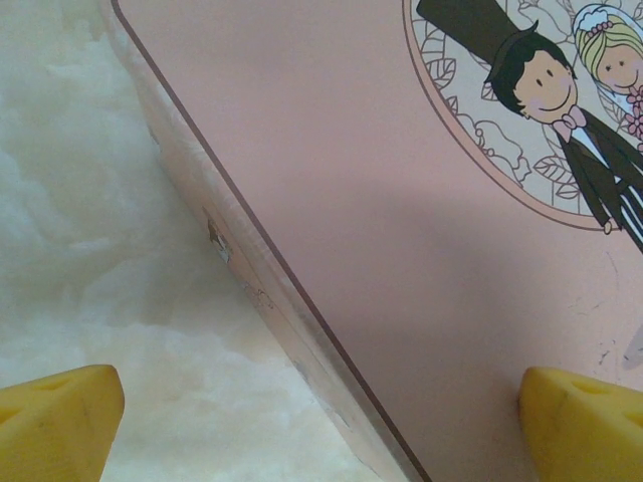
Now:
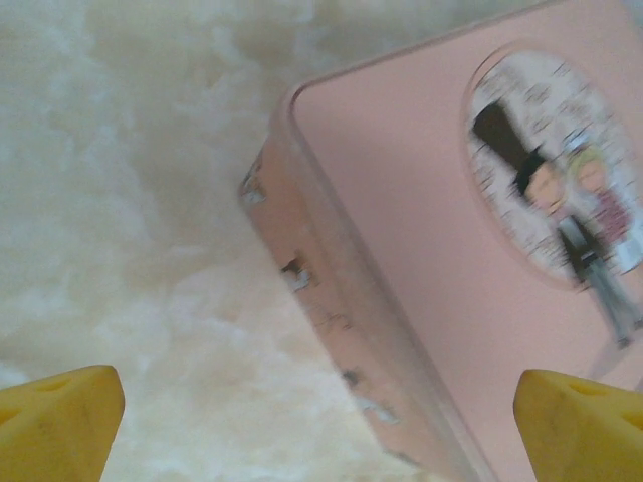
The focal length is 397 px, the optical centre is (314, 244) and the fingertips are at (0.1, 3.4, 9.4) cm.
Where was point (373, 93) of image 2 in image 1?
out of view
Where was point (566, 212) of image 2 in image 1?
[576, 121]
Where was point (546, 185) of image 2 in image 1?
[542, 83]
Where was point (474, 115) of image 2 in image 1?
out of view
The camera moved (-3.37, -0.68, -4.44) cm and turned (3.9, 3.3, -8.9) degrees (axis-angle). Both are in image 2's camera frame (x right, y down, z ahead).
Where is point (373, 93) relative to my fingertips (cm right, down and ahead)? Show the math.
Same point in image 1: out of view, so can't triangulate
Depth ≈ 14.9 cm
Right of the camera = (x - centre x) * depth / focal length = (373 - 314) * 14.9 / 397 = 2.2 cm
Down from the camera = (y - centre y) * depth / focal length = (93 - 244) * 14.9 / 397 = -5.7 cm
From the fingertips = (right, down, depth) - fingertips = (2.2, -5.7, 14.9) - (0.1, 3.4, 9.4) = (2.1, -9.1, 5.5) cm
Is that point where the fingertips would close? no
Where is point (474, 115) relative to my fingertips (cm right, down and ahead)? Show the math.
Same point in image 1: out of view, so can't triangulate
Depth ≈ 16.7 cm
Right of the camera = (x - centre x) * depth / focal length = (474 - 314) * 16.7 / 397 = 6.7 cm
Down from the camera = (y - centre y) * depth / focal length = (115 - 244) * 16.7 / 397 = -5.4 cm
From the fingertips = (right, down, depth) - fingertips = (6.7, -5.4, 16.7) - (0.1, 3.4, 9.4) = (6.6, -8.8, 7.3) cm
Is that point where the fingertips would close? no
